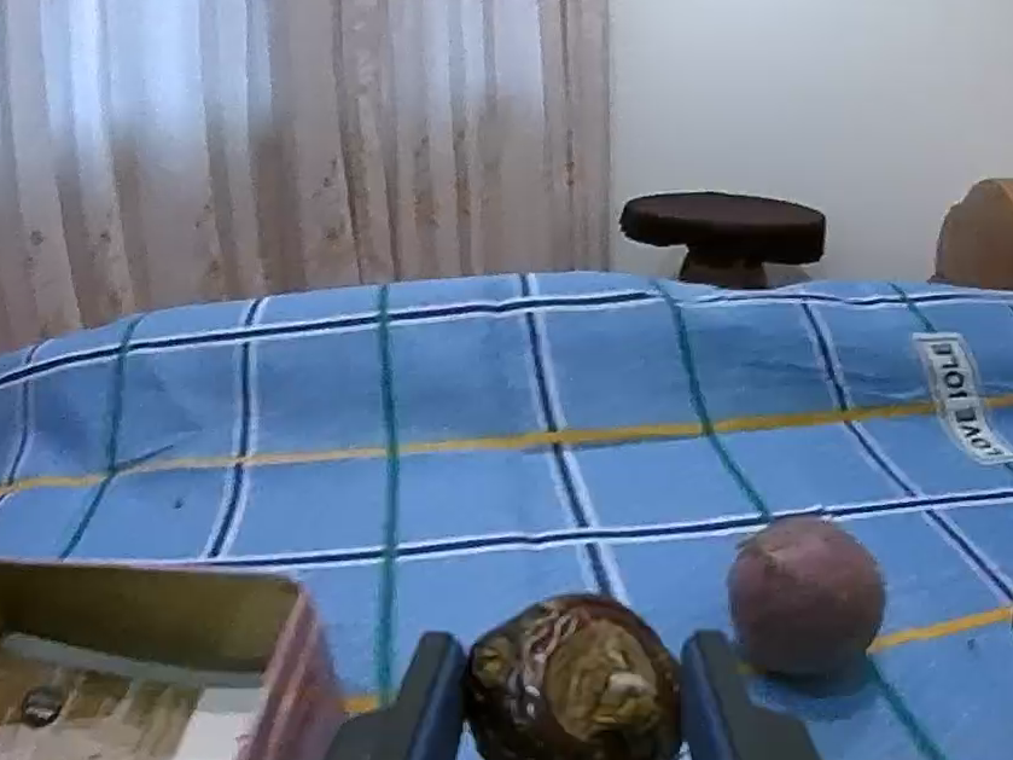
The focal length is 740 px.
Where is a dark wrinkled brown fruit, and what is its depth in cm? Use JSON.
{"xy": [572, 717], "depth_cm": 11.1}
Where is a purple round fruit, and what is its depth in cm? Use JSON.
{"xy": [805, 596], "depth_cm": 20.5}
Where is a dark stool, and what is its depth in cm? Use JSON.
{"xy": [721, 233], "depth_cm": 194.4}
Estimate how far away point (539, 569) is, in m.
0.28
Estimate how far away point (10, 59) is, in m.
0.66
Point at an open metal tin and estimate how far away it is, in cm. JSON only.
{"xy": [135, 608], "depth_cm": 20.7}
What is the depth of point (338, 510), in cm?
31.1
